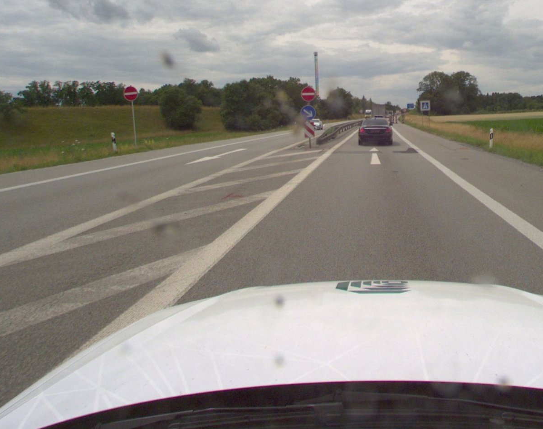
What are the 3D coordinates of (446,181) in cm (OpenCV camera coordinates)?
(420, -70, 1011)

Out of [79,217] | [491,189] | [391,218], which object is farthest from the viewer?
[491,189]

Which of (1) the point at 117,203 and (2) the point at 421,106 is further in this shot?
(2) the point at 421,106

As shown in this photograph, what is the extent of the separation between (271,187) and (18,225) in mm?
4417

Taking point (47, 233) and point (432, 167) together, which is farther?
point (432, 167)

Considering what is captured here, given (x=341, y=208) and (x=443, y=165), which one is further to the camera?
(x=443, y=165)

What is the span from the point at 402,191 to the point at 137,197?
5180mm

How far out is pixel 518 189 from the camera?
829cm

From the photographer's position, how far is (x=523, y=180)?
9.42m

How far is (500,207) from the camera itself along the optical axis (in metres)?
6.83

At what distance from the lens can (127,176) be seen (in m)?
12.8

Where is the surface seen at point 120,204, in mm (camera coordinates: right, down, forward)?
(-2552, -242, 8651)

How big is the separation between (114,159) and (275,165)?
7.75 meters

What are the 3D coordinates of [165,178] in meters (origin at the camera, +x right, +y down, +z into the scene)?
(-2.60, -0.98, 12.20)

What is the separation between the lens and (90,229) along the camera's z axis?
6841 millimetres

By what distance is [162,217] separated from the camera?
293 inches

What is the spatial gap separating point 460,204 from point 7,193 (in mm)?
9228

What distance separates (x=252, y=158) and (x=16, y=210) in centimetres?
931

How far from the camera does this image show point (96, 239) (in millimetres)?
6297

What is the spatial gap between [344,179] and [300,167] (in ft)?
9.96

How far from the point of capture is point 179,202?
868 centimetres

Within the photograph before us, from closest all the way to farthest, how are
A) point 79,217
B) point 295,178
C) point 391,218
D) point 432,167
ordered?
point 391,218 < point 79,217 < point 295,178 < point 432,167

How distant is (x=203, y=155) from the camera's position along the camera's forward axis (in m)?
19.0
